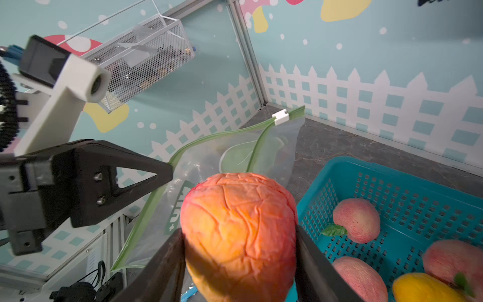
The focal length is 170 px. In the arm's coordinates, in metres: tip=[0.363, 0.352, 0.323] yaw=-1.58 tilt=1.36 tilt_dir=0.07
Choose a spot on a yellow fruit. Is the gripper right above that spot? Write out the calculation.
Yellow fruit: at (415, 287)
Spot straight below the gripper: (239, 242)
Gap right in the image ≈ 0.151 m
Gap up in the image ≈ 0.021 m (measured in the arm's xy plane; from this camera angle, the point appears below the landing spot)
Image right, in the arm's axes = (cos(yaw), sin(yaw)) = (cos(-1.58), sin(-1.58)) = (-0.009, -1.000)
Image up, in the arm's axes = (-sin(yaw), cos(yaw)) = (1.000, -0.009)
Move = gap right · image right + gap up · image up = 0.151 · (-0.009, -1.000) + 0.021 · (1.000, -0.009) = (0.020, -0.151) m
Target = tip + move = (0.363, 0.352) + (0.020, -0.151) = (0.383, 0.201) m
Distance to move = √(0.020² + (-0.151)²) = 0.152 m
Lined up (within 0.02 m)? 0.152 ≥ 0.02, so no
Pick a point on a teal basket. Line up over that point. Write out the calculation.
Teal basket: at (426, 212)
Spot straight below the gripper: (239, 242)
Gap right in the image ≈ 0.219 m
Gap up in the image ≈ 0.102 m
Image right, in the arm's axes = (cos(yaw), sin(yaw)) = (cos(-1.58), sin(-1.58)) = (-0.009, -1.000)
Image up, in the arm's axes = (-sin(yaw), cos(yaw)) = (1.000, -0.009)
Move = gap right · image right + gap up · image up = 0.219 · (-0.009, -1.000) + 0.102 · (1.000, -0.009) = (0.100, -0.220) m
Target = tip + move = (0.363, 0.352) + (0.100, -0.220) = (0.463, 0.132) m
Distance to move = √(0.100² + (-0.220)²) = 0.242 m
Lined up before moving (within 0.02 m)? 0.242 ≥ 0.02, so no
